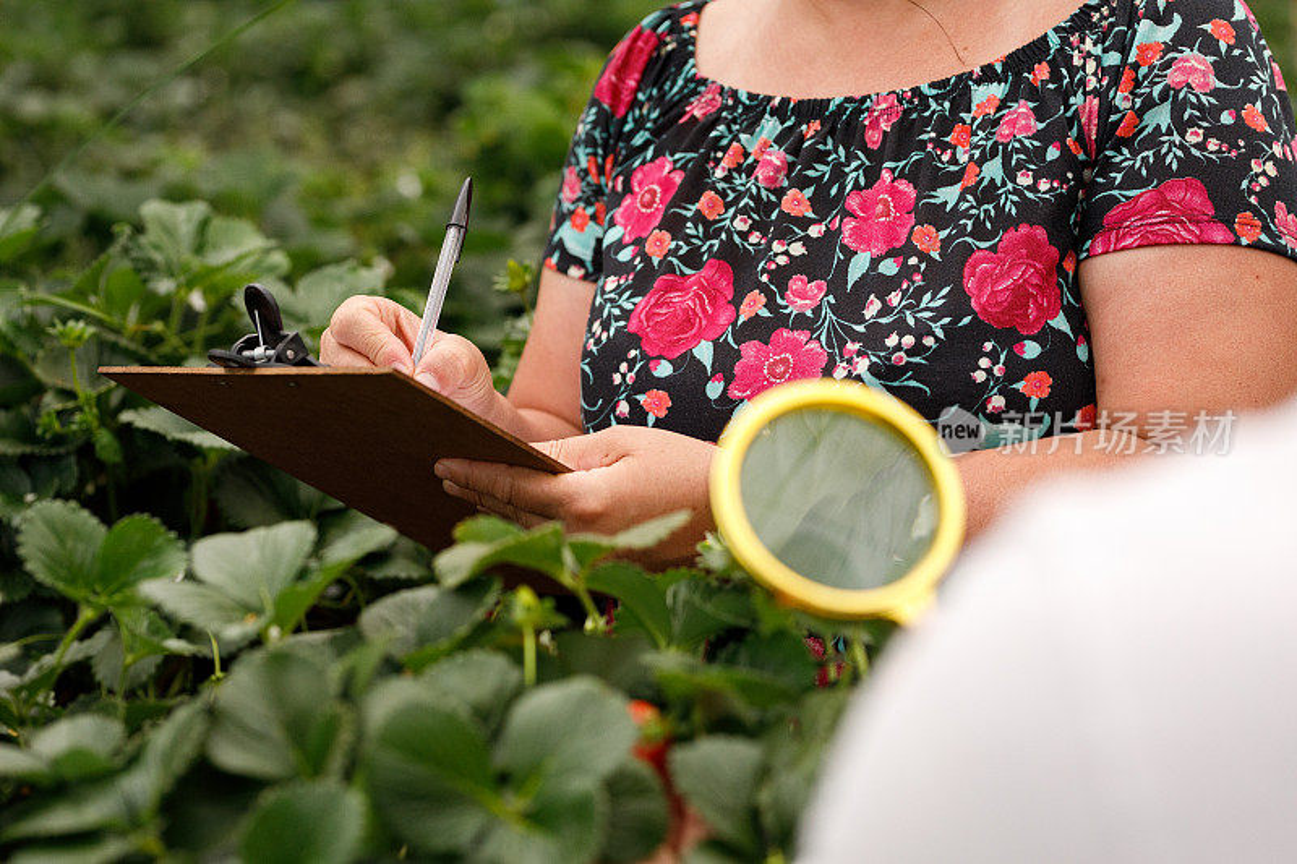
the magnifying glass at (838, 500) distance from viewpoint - 0.765 m
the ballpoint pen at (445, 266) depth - 1.026 m
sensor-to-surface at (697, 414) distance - 1.083 m
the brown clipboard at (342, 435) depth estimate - 0.887 m
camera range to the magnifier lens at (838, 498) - 0.766 m
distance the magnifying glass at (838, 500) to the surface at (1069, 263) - 0.350 m
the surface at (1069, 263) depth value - 1.042 m
